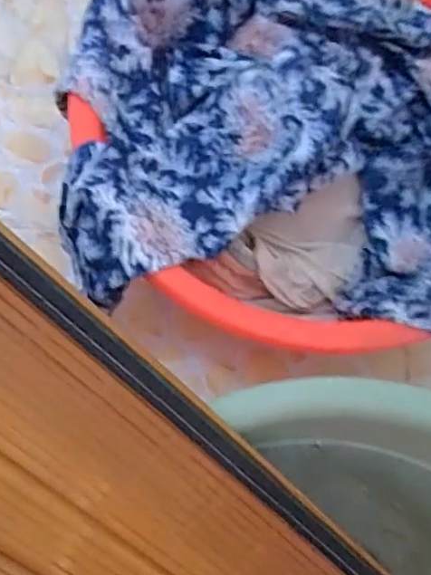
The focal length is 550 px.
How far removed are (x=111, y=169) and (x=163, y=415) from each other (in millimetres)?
213

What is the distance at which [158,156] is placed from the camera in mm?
472

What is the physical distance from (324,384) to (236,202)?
17.6 centimetres

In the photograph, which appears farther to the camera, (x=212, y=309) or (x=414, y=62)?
(x=414, y=62)

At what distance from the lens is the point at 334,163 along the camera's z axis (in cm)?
48.2

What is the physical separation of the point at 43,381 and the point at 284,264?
0.955 feet

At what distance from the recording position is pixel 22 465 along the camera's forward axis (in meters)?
0.26

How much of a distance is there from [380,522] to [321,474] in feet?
0.19

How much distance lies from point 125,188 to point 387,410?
251mm

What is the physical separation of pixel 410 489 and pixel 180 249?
0.823 ft

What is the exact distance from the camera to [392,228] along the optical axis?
0.52 meters

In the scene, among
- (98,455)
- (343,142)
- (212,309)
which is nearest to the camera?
(98,455)

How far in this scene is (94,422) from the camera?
28.8 cm

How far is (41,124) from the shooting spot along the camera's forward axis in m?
0.59

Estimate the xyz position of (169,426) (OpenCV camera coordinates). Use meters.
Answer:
(-0.028, 0.082, 0.308)

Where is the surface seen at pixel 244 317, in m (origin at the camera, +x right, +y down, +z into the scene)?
(0.019, 0.025, 0.413)

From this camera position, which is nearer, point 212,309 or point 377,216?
point 212,309

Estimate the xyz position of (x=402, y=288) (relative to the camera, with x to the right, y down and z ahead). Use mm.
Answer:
(139, 5, 452)

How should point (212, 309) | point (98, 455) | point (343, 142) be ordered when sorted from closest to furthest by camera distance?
point (98, 455)
point (212, 309)
point (343, 142)

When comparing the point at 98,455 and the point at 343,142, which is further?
the point at 343,142

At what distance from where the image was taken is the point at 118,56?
47.8cm

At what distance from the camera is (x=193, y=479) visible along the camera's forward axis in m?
0.32

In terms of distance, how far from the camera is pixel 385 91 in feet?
1.73
